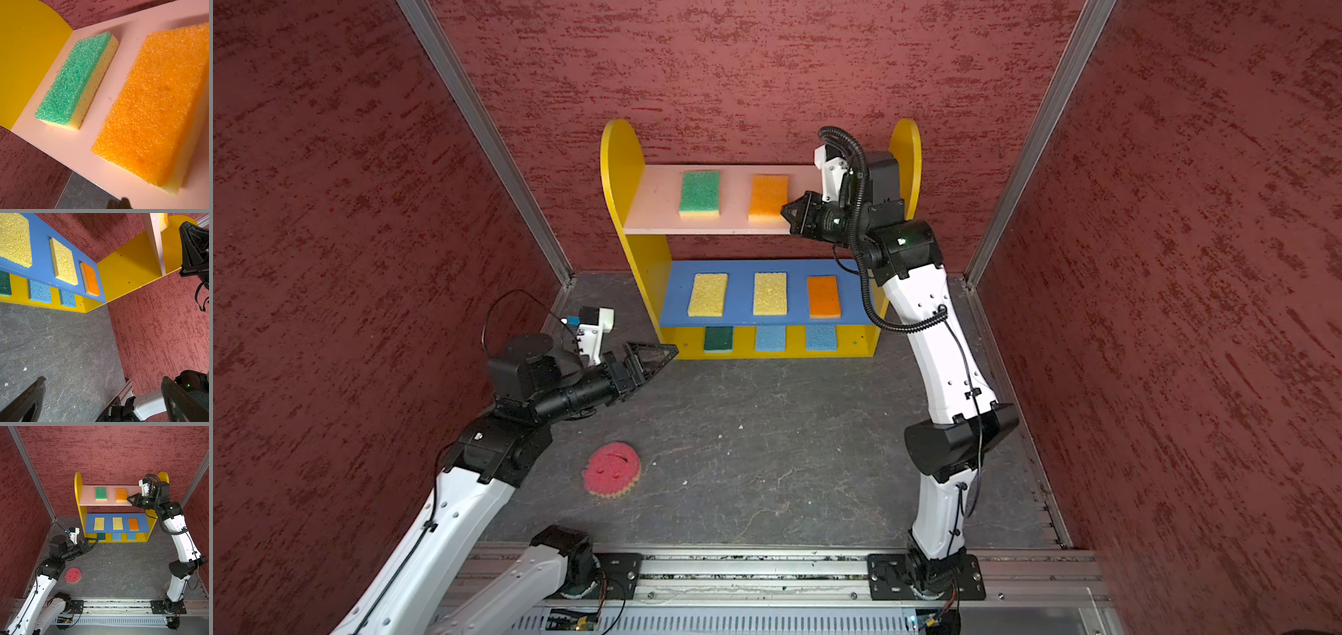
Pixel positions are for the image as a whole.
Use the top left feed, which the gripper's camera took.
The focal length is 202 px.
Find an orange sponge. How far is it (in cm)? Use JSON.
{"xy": [160, 105], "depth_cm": 14.0}
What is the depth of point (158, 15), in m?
0.23
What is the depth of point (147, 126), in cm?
13.8
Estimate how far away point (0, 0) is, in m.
0.30
